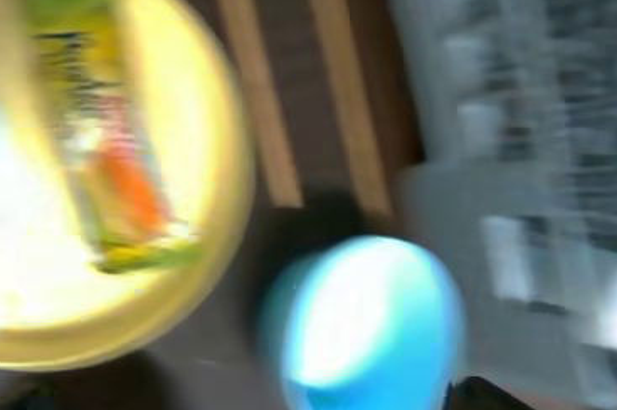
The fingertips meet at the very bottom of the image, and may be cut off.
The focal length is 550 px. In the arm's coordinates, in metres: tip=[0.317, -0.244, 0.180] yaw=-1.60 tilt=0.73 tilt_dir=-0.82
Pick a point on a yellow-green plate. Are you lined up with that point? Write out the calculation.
Yellow-green plate: at (86, 315)
Where the gripper would land if lowered vertically: (32, 299)
Gap right in the picture ≈ 0.025 m
Gap up in the picture ≈ -0.008 m
Picture right, in the arm's axes = (cos(yaw), sin(yaw)) = (cos(-1.60), sin(-1.60)) = (-0.029, -1.000)
Picture up, in the arm's axes = (-sin(yaw), cos(yaw)) = (1.000, -0.029)
Move = gap right × picture right + gap up × picture up = 0.025 × (-0.029, -1.000) + (-0.008) × (1.000, -0.029) = (-0.009, -0.025) m
Goal = tip + move = (0.317, -0.244) + (-0.009, -0.025) = (0.308, -0.269) m
Length of the move = √((-0.009)² + (-0.025)²) = 0.027 m
Lined up (within 0.02 m)? 0.027 ≥ 0.02, so no
